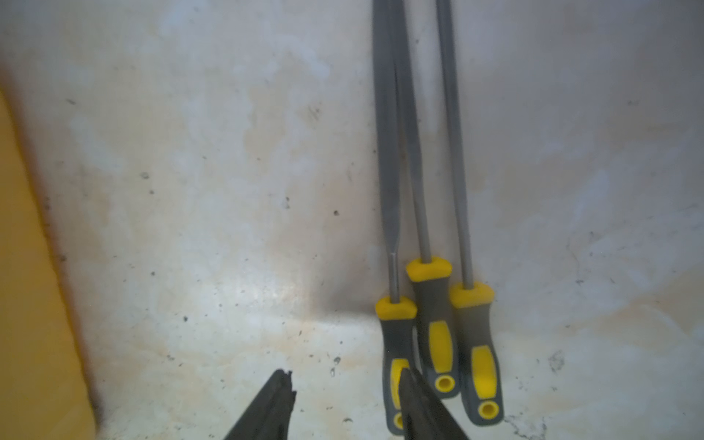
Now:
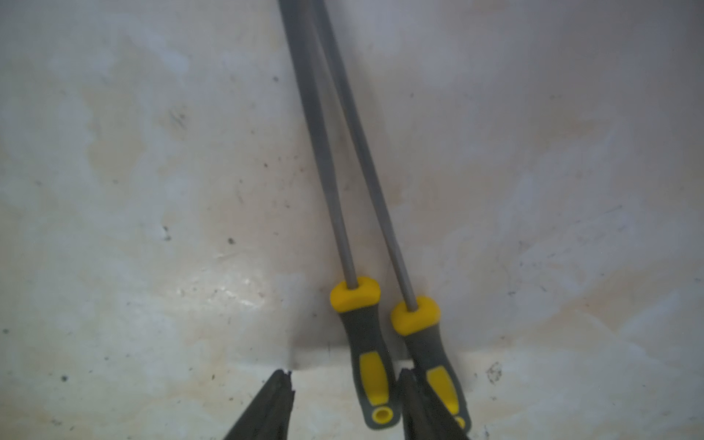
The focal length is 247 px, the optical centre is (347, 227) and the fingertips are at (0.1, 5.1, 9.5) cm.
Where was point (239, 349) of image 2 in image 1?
[326, 309]
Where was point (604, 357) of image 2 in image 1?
[674, 359]
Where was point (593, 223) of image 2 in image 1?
[665, 220]
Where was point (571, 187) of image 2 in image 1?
[644, 185]
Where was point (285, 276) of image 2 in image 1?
[375, 247]
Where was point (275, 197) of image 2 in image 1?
[378, 178]
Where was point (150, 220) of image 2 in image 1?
[277, 192]
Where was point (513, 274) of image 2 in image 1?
[582, 263]
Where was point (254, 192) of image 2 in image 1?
[361, 173]
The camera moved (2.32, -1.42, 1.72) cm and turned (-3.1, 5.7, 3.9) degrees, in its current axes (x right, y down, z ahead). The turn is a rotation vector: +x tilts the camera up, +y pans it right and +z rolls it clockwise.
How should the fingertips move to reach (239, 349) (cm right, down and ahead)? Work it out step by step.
Same point in image 1: (326, 309)
Lens distortion: small
Without the rotation = (326, 309) rotated by (3.1, -5.7, -3.9) degrees = (307, 297)
Shift in x = 307 - 239 = 68 px
Pixels from centre = 307 - 347 = -40 px
Depth = (focal length * move right - pixels from centre * move ahead) / shift = (247 * 2.32 - (-40) * 1.72) / 68 = (573.04 - (-68.8)) / 68 = 641.84 / 68 = 9.4 cm
Right of the camera: about -4.1 cm
Down from the camera: about 4.3 cm
Offset = (right, down, depth) - fingertips = (-4.1, 4.3, 9.4) - (0.1, 5.1, 9.5) = (-4.2, -0.8, -0.1) cm
Between the fingers? maybe
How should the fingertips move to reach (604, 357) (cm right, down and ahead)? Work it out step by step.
Same point in image 1: (674, 359)
Lens distortion: small
Without the rotation = (674, 359) rotated by (3.1, -5.7, -3.9) degrees = (614, 310)
Shift in y = 310 - 357 = -47 px
Pixels from centre = 310 - 227 = 83 px
Depth = (focal length * move down - pixels from centre * move ahead) / shift = (247 * (-1.42) - 83 * 1.72) / (-47) = (-350.74 - 142.76) / (-47) = -493.5 / (-47) = 10.5 cm
Right of the camera: about 11.0 cm
Down from the camera: about 5.2 cm
Offset = (right, down, depth) - fingertips = (11.0, 5.2, 10.5) - (0.1, 5.1, 9.5) = (10.9, 0.1, 1.0) cm
Between the fingers? no
